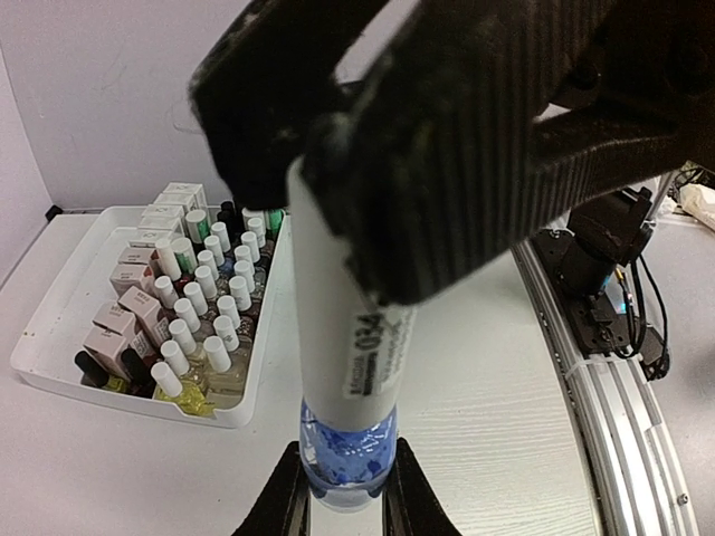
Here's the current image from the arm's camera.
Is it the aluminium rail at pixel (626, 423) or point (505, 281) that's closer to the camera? the aluminium rail at pixel (626, 423)
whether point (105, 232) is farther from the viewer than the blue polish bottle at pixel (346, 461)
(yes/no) yes
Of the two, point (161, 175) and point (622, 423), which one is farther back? point (161, 175)
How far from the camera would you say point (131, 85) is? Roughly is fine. about 41 centimeters
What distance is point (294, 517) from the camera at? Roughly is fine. about 6 centimeters
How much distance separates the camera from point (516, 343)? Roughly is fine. about 37 centimeters
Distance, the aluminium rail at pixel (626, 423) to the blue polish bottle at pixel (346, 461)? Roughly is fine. about 37 centimeters
